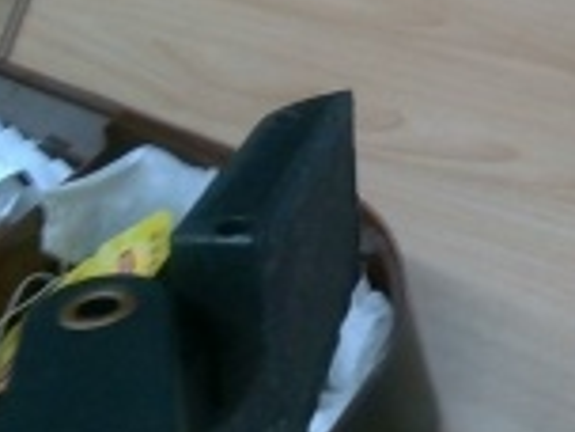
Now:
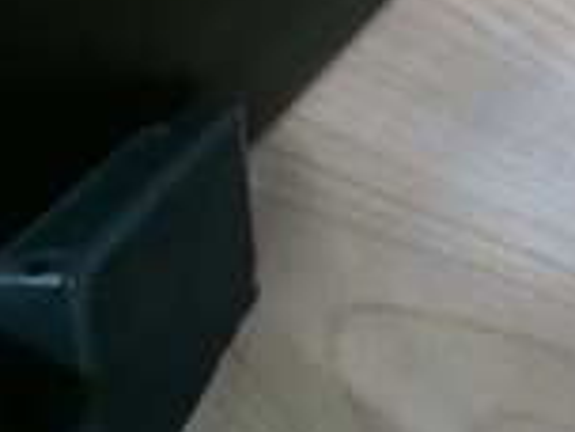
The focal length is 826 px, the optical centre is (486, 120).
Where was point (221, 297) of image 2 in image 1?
on the gripper
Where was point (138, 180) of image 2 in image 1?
on the gripper
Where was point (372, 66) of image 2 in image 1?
out of view
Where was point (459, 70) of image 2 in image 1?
out of view
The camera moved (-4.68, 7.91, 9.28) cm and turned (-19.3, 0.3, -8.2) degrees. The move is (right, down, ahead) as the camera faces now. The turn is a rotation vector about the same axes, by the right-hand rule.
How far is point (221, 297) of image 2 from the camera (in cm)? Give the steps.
Match in image 1: it moves with the camera, so can't triangulate
Estimated depth: about 7.7 cm
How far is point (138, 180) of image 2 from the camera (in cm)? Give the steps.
Match in image 1: it moves with the camera, so can't triangulate
Estimated depth: about 6.7 cm
